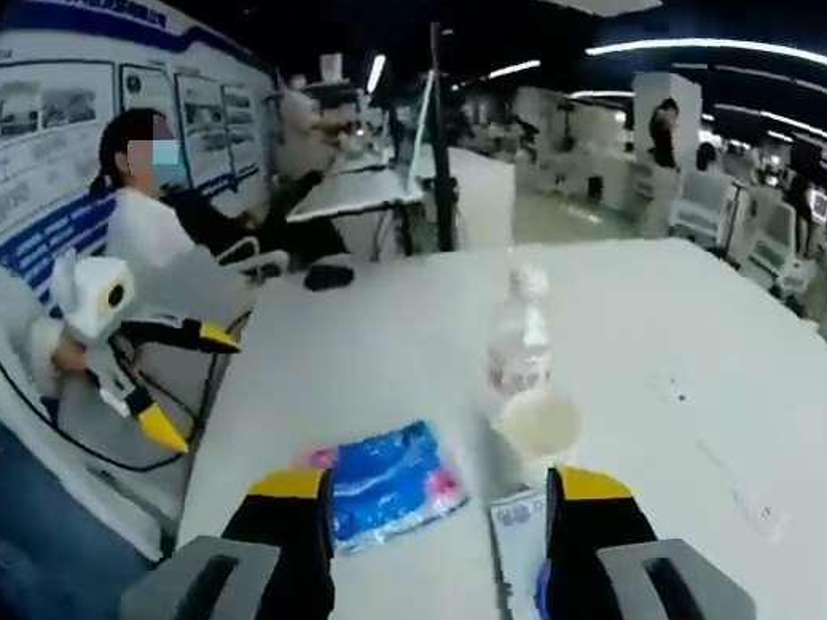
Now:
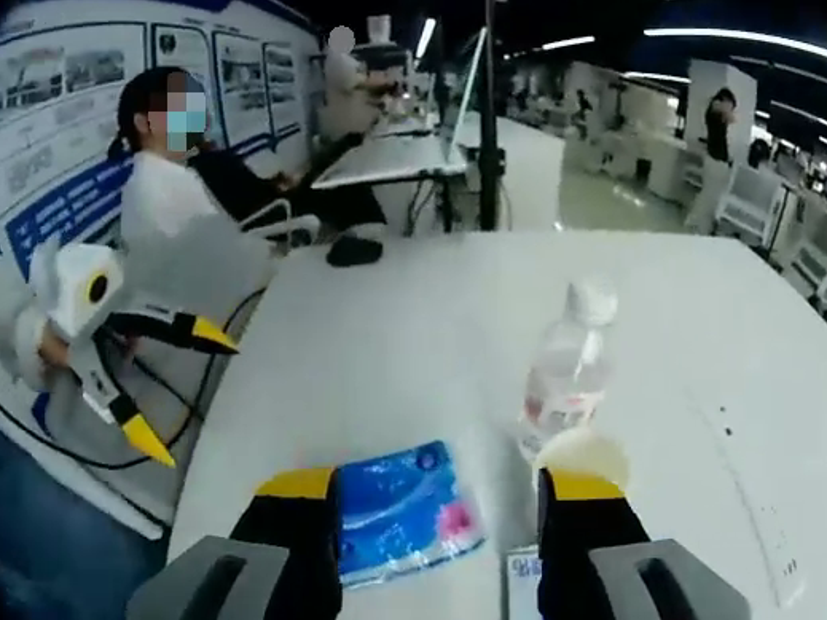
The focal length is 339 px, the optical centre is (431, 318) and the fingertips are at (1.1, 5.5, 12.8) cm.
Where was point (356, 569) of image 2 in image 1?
[358, 532]
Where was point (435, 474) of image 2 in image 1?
[420, 443]
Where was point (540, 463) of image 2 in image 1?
[508, 429]
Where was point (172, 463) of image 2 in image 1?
[185, 450]
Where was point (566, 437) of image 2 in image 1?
[524, 398]
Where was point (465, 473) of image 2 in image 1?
[446, 443]
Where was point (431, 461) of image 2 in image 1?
[415, 438]
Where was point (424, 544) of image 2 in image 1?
[417, 505]
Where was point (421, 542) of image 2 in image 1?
[414, 504]
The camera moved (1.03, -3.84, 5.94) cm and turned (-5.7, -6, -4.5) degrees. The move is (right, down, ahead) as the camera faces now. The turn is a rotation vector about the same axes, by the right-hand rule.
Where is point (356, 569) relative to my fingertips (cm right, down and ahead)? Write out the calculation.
Same point in image 1: (358, 532)
Lens distortion: too large to triangulate
Depth ≈ 19.8 cm
Right of the camera ≈ -5.7 cm
Down from the camera ≈ 19.0 cm
Offset = (right, down, depth) - fingertips = (-5.7, 19.0, 19.8) - (1.1, 5.5, 12.8) = (-6.8, 13.5, 7.0) cm
Is that point where the fingertips would close? no
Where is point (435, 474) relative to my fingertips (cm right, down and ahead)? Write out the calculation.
Same point in image 1: (420, 443)
Lens distortion: too large to triangulate
Depth ≈ 23.0 cm
Right of the camera ≈ 0.3 cm
Down from the camera ≈ 11.4 cm
Offset = (right, down, depth) - fingertips = (0.3, 11.4, 23.0) - (1.1, 5.5, 12.8) = (-0.8, 5.9, 10.2) cm
Is that point where the fingertips would close? no
